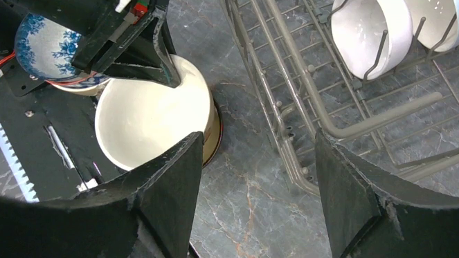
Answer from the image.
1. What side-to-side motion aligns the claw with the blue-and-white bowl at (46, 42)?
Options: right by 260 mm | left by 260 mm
left by 260 mm
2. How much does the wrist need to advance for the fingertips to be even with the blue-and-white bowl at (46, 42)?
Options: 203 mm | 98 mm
203 mm
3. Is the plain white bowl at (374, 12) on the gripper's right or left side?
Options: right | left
right
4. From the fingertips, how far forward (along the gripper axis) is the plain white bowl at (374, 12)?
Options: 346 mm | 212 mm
212 mm
